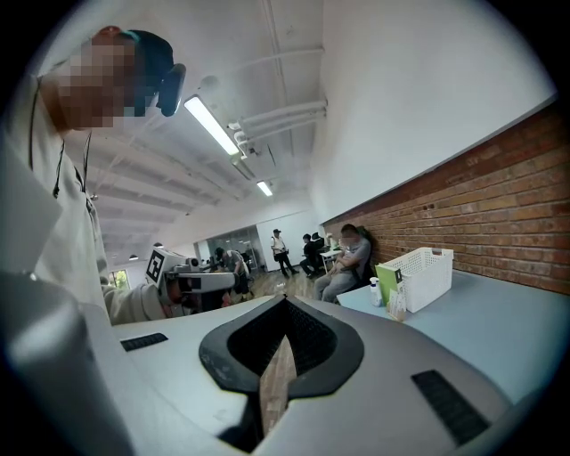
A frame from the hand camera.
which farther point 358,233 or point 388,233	Point 358,233
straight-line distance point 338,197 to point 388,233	1.13 meters
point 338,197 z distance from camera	2.18 meters
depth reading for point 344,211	2.13 meters
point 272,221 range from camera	5.18 meters
